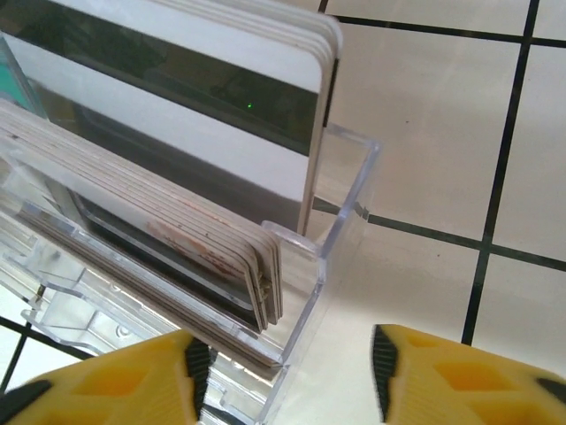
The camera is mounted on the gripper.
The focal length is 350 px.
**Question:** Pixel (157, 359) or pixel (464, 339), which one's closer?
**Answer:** pixel (157, 359)

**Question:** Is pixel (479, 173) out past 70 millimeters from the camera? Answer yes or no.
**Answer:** Yes.

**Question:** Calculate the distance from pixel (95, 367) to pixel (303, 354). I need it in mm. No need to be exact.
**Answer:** 98

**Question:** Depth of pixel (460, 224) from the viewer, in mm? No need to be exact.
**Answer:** 149

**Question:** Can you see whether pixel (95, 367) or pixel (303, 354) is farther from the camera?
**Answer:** pixel (303, 354)

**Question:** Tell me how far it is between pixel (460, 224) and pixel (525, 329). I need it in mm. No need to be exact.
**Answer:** 47

